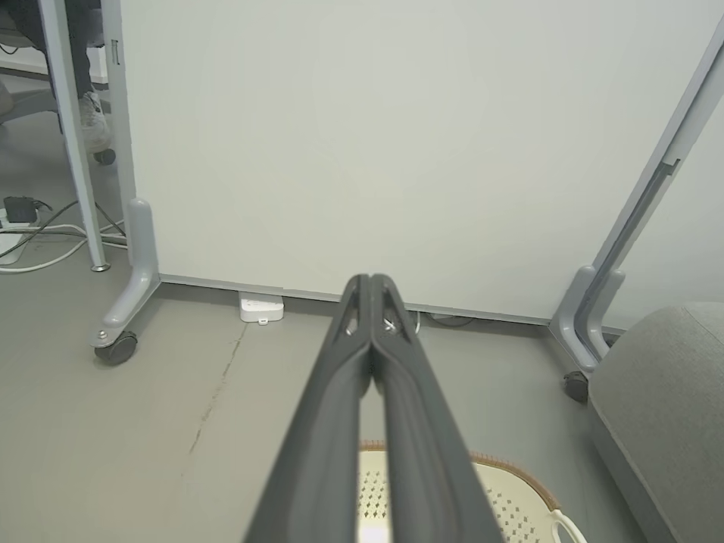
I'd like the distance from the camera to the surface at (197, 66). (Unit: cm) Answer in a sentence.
The depth of the surface at (197, 66) is 60.0 centimetres.
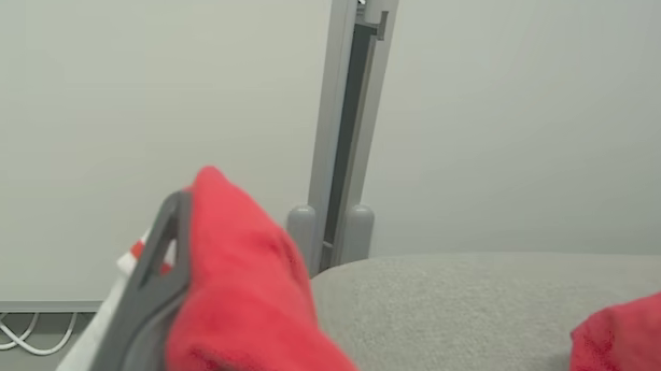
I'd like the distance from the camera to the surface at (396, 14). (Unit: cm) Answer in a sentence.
The depth of the surface at (396, 14) is 65.1 centimetres.
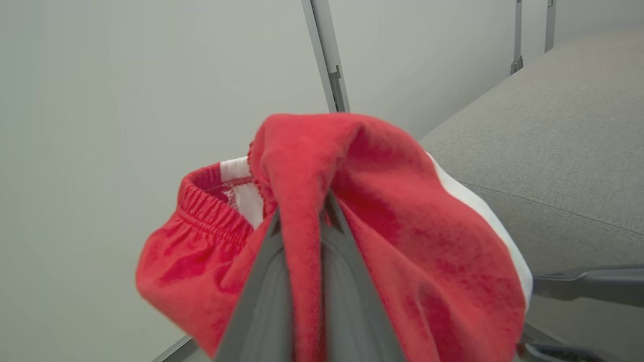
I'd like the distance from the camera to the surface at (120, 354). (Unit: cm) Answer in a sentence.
The depth of the surface at (120, 354) is 59.9 centimetres.
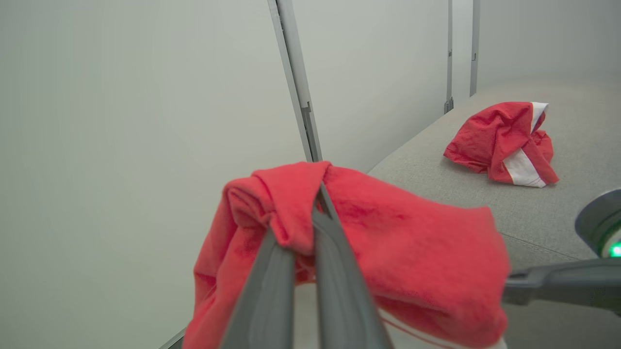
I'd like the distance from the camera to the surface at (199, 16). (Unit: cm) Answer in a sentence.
The depth of the surface at (199, 16) is 51.1 centimetres.
